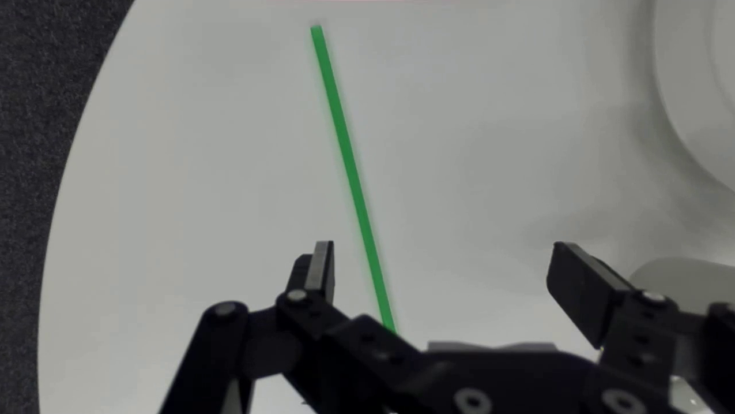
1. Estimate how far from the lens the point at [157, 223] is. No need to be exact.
0.29 metres
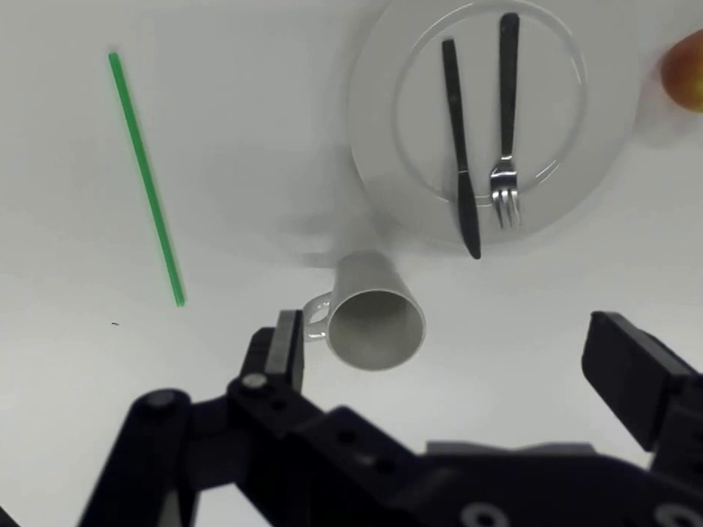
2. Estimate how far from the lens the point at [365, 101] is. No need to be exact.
0.45 metres
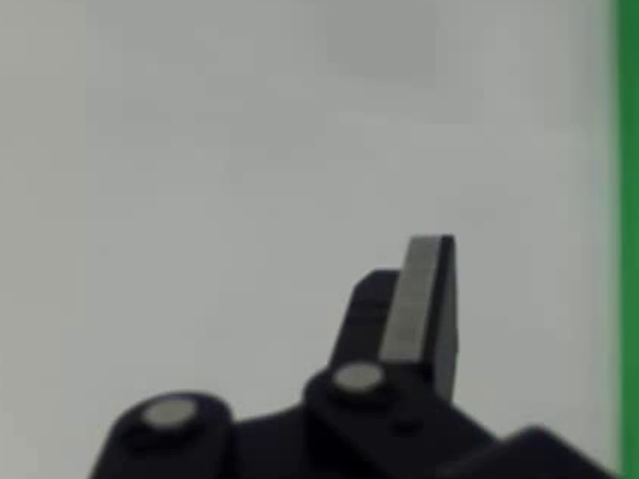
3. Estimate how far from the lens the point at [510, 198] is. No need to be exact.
0.19 metres
